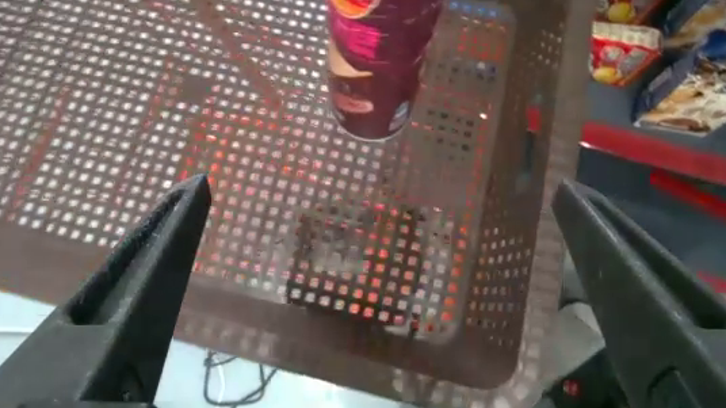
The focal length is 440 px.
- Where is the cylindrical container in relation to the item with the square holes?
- The container is standing inside the mesh basket.
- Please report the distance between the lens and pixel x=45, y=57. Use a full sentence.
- The camera sees pixel x=45, y=57 at a depth of 35.0 centimetres.
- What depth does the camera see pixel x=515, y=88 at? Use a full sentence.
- In this image, the depth of pixel x=515, y=88 is roughly 34.9 centimetres.
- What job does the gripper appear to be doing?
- Moving a container into or out of a basket
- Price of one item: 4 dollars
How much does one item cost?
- One item costs 4 dollars.
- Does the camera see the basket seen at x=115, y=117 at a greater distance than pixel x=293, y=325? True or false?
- True
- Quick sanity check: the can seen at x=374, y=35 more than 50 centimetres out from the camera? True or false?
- False
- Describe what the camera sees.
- A gripper with two dark jaws is held over a brown mesh basket with square holes. A dark purple-red container with orange and pink artwork stands inside it. Colourful packages sit on a shelf with a red edge at the upper right, and a pale floor with a dark cable shows at the bottom.
